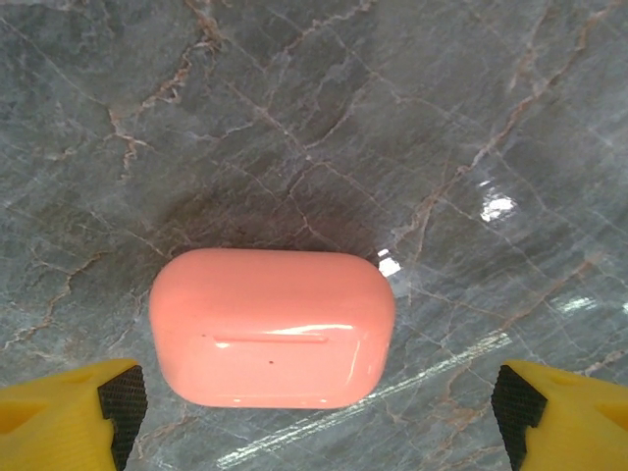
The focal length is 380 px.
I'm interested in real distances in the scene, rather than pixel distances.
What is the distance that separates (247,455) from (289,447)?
0.016 meters

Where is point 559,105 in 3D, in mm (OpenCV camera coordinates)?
(56, -29, 87)

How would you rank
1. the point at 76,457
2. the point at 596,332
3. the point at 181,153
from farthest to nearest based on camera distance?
the point at 596,332 > the point at 181,153 > the point at 76,457

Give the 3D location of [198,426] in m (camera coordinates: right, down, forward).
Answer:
(-0.041, 0.066, 0.130)

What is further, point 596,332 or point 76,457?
point 596,332

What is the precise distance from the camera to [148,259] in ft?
0.332

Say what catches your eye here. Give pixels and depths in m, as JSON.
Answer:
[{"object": "salmon-pink charging case", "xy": [272, 329], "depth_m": 0.088}]

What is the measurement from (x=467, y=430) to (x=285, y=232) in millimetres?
101

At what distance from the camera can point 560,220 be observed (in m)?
0.100

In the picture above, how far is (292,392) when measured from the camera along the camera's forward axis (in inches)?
3.81

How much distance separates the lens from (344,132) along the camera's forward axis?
0.290 feet

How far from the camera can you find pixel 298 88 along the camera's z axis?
3.30 inches

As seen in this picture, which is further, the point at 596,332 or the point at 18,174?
the point at 596,332

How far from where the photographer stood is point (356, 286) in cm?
9.1

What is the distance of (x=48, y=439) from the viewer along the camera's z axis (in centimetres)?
6.2

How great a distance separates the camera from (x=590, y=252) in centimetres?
10.5

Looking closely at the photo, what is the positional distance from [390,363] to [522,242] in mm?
53

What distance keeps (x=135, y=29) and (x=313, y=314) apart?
2.80 inches
